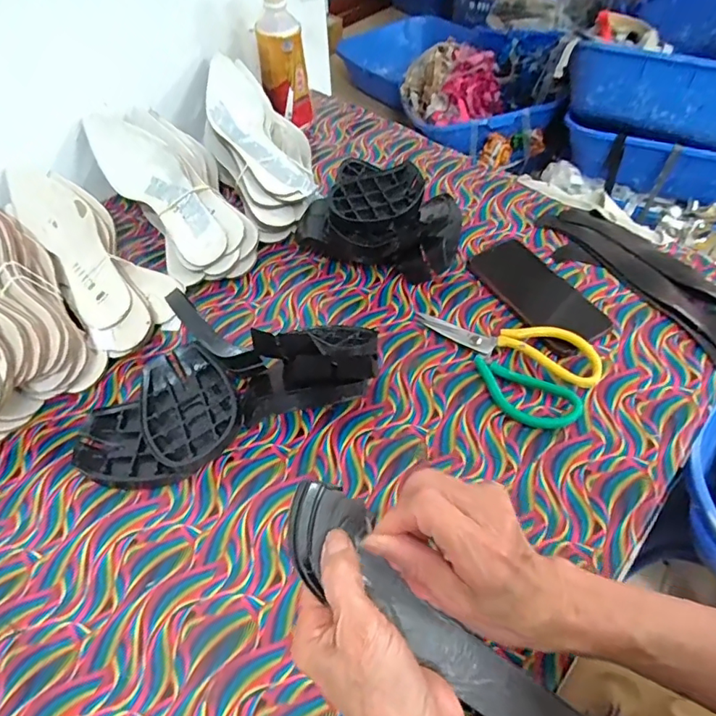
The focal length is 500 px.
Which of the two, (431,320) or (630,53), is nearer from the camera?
(431,320)

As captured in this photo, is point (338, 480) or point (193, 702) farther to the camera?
point (338, 480)

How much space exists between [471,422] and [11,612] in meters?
0.409

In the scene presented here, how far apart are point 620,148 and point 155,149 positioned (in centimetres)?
146.8

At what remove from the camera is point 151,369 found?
18.64 inches

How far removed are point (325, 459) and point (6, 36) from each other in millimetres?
678

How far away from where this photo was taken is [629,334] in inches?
21.20

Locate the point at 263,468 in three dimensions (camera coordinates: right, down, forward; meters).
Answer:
(-0.085, 0.099, 0.448)

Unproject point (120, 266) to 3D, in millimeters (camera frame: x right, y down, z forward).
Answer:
(-273, -105, 576)

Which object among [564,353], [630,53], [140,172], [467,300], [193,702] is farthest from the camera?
[630,53]

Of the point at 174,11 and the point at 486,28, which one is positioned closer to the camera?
the point at 174,11

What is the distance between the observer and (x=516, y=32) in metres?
2.282

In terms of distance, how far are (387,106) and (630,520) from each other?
95.99 inches

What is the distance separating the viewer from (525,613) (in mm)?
274

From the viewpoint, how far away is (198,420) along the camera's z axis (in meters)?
0.453

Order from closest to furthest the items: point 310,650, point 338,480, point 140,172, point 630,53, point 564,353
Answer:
point 310,650
point 338,480
point 564,353
point 140,172
point 630,53

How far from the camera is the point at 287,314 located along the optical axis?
1.858ft

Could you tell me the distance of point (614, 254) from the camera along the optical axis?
612 millimetres

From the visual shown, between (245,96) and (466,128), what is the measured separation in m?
1.223

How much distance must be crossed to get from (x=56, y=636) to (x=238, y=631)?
5.38 inches

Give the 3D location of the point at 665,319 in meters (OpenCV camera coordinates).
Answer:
(0.337, -0.042, 0.548)

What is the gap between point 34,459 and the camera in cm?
46.5

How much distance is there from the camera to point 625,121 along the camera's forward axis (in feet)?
5.194
